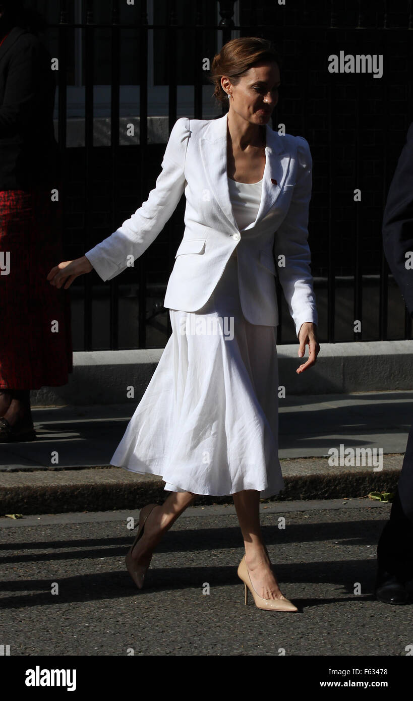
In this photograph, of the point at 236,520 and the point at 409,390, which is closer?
the point at 236,520

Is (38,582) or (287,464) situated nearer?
(38,582)

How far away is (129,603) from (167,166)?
1.56m

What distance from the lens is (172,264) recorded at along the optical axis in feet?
25.4

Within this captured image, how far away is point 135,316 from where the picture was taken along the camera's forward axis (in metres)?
9.65

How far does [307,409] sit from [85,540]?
2.85 m

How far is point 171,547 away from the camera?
4.75 meters

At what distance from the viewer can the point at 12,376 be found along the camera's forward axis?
612 cm

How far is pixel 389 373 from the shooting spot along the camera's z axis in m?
7.95

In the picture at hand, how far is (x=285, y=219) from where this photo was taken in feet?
13.3

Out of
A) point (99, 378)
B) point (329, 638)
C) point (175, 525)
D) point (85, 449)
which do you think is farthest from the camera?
point (99, 378)

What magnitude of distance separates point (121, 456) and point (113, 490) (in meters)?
1.33

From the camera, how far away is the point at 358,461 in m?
5.89

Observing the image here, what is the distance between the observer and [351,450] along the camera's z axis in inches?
237

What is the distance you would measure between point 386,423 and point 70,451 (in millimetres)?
1992

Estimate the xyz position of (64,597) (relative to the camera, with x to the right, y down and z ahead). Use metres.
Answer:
(-0.51, 0.89, 4.08)

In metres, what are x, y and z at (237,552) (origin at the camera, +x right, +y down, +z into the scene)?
(0.13, 0.83, 4.68)

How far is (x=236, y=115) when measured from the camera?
4012mm

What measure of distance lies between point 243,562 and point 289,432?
2.58 metres

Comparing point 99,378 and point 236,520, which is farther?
point 99,378

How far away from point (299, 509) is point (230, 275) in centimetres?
184

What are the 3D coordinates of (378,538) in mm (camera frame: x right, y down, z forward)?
(748, 819, 4945)

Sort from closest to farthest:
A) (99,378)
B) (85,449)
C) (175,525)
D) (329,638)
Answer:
(329,638)
(175,525)
(85,449)
(99,378)
